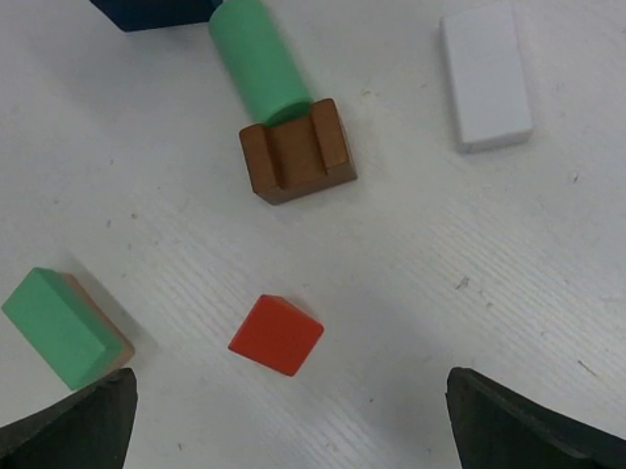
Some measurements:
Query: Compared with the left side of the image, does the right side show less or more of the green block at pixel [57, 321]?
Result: less
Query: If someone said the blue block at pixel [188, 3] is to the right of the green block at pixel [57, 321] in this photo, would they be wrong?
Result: no
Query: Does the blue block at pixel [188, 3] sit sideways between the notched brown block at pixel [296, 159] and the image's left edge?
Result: yes
